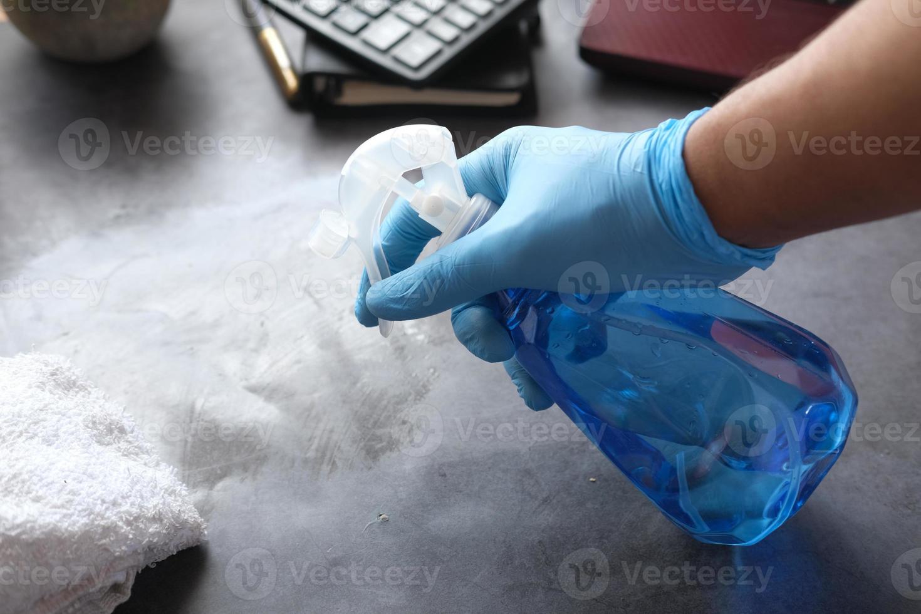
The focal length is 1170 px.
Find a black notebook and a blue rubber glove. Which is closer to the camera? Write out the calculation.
Black notebook: pixel (447, 95), depth: about 67.6 cm
Blue rubber glove: pixel (554, 231), depth: about 46.0 cm
Depths: 46.0 < 67.6
Closer: blue rubber glove
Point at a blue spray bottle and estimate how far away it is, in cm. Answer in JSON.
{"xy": [636, 361], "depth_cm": 48.3}
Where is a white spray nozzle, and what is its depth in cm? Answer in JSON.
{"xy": [381, 188], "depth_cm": 46.7}
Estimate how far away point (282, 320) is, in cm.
58.1
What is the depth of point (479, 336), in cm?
48.7
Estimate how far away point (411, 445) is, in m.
0.532
